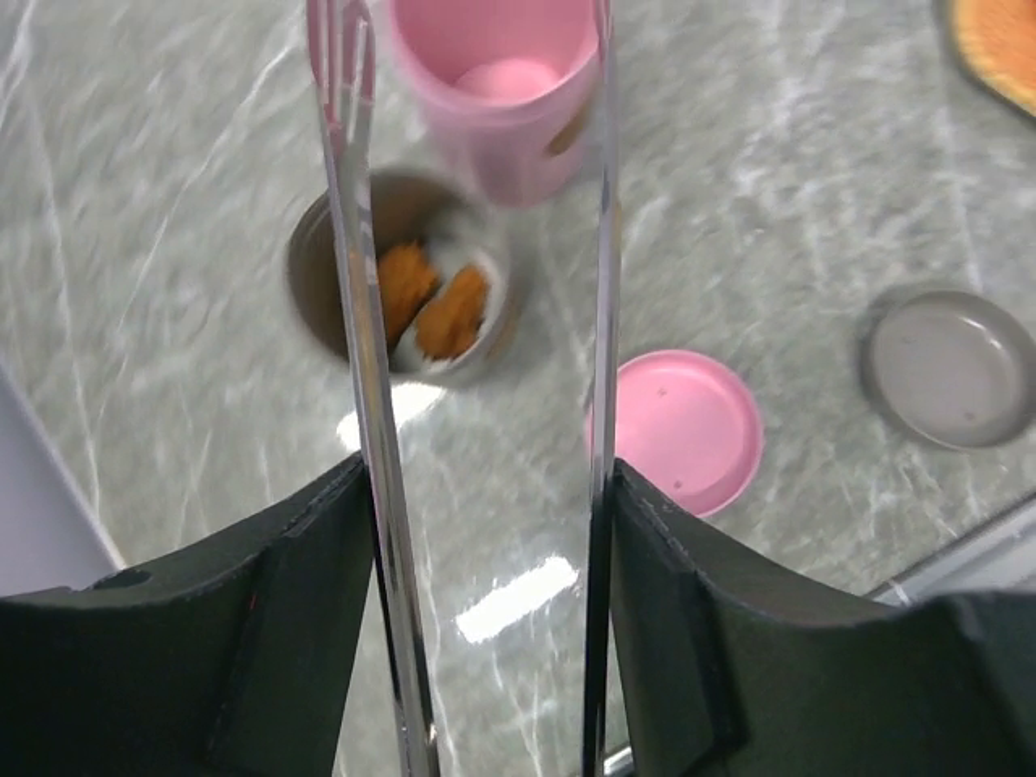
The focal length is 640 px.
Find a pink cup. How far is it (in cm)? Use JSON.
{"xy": [502, 72], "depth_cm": 44.5}
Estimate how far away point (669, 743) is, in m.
0.083
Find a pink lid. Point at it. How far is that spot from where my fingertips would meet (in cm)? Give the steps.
Where the fingertips would meet: pixel (490, 468), depth ≈ 14.9 cm
Pink lid: pixel (688, 421), depth ≈ 43.5 cm
Ahead = object depth - fingertip depth = 43.5 - 14.9 = 28.6 cm
Right of the fingertips ≈ 12.5 cm
Down from the fingertips ≈ 0.2 cm
Total distance = sqrt(ahead^2 + right^2 + down^2) = sqrt(28.6^2 + 12.5^2 + 0.2^2) = 31.2 cm
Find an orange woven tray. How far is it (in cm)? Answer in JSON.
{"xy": [994, 31], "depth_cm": 42.5}
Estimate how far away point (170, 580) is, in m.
0.075
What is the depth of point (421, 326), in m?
0.417
